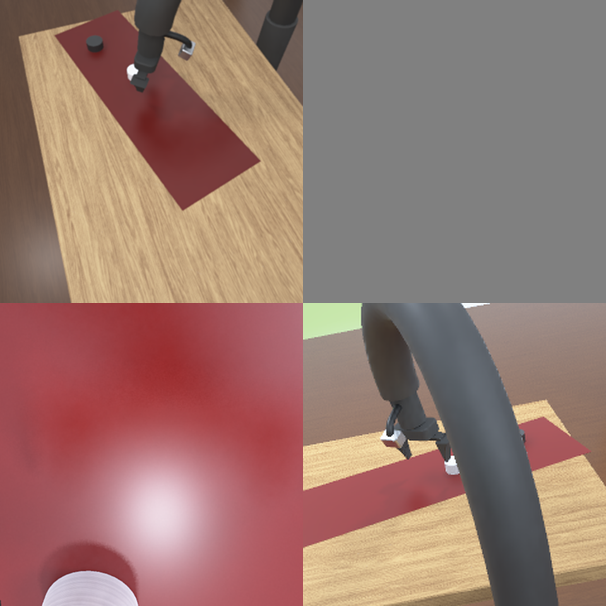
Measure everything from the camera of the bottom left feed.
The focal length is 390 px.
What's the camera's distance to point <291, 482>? 14 cm
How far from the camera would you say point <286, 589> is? 16 cm
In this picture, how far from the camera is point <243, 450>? 14 cm
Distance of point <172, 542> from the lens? 15 cm
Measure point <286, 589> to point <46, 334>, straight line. 13 cm
